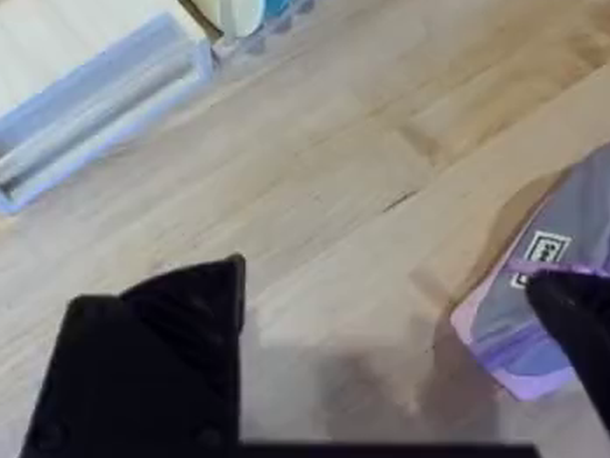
What's the camera's distance to the tabletop seen at (428, 92)? about 18.9 inches
Depth reading at the point at (153, 88)? about 18.0 inches
What's the camera depth reading for the bag seen at (603, 250)? about 14.3 inches
Say how far the point at (383, 406) is from the bag seen at (603, 250). about 6.3 inches
Distance from camera to the point at (283, 21): does it exceed 9 inches? yes
Guess how far the point at (295, 158) is from the lens. about 18.1 inches
How far is the point at (383, 406) from where the picture was taken? about 16.3 inches
If you stretched a string from the tabletop seen at (428, 92) straight to the point at (260, 90), how long would it be? about 4.9 inches
